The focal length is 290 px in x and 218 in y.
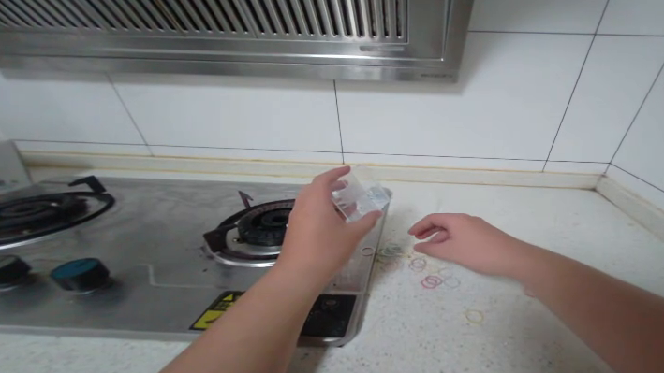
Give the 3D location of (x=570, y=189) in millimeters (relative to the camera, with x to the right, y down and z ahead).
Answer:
(530, 8, 546)

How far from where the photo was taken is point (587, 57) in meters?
0.421

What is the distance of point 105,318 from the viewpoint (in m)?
0.369

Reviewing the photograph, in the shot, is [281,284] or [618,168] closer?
[281,284]

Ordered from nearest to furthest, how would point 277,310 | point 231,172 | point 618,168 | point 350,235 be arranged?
1. point 277,310
2. point 350,235
3. point 618,168
4. point 231,172

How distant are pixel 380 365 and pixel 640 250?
43.3 centimetres

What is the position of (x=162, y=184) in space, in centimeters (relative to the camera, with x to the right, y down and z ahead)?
(-34.4, -0.3, 73.9)

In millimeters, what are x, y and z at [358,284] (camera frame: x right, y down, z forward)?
(33, 158, 353)

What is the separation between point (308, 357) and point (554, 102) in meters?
0.643

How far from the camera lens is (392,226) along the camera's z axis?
47.6 centimetres

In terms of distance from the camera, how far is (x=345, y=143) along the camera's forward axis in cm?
65.9

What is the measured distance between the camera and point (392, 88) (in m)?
0.551

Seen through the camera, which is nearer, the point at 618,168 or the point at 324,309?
the point at 324,309

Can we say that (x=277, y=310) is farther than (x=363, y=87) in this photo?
No

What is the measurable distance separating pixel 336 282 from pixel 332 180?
0.550 ft

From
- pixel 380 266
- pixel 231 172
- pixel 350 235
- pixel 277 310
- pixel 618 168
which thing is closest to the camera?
pixel 277 310

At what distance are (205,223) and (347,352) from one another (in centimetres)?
36.6

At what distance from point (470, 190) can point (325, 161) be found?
340mm

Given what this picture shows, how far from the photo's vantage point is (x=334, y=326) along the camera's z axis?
0.968 ft

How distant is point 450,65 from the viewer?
1.556 ft

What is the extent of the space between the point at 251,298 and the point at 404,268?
0.197 m

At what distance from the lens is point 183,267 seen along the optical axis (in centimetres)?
43.8

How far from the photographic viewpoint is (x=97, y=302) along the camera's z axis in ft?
1.299
